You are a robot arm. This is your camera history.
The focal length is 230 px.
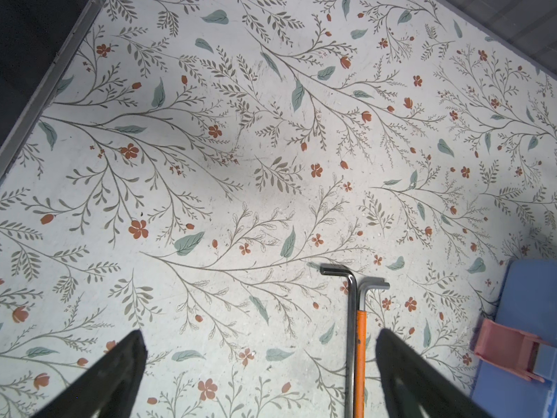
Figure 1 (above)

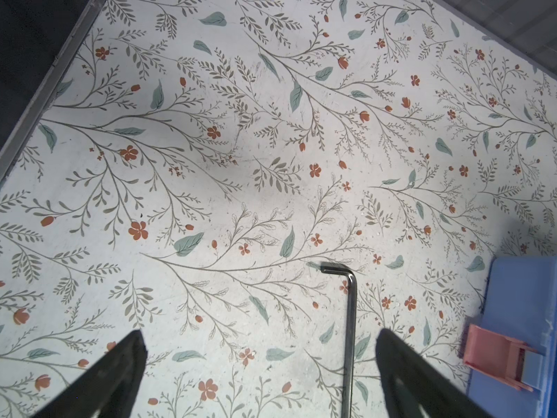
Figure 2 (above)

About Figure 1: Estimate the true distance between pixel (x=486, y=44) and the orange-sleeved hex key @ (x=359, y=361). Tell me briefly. Just about 50.3cm.
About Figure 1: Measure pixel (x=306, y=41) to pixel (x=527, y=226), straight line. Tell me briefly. About 41.8cm.
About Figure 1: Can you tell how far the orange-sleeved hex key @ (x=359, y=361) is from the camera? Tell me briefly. Roughly 27.2cm from the viewpoint.
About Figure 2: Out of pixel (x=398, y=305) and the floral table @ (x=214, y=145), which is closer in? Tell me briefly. The floral table @ (x=214, y=145), by the look of it.
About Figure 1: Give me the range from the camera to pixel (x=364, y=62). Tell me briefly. Looks like 33.6cm.
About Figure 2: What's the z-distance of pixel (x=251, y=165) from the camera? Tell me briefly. 27.2cm.
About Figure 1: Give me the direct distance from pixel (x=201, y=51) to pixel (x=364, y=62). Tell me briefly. Somewhere around 22.0cm.
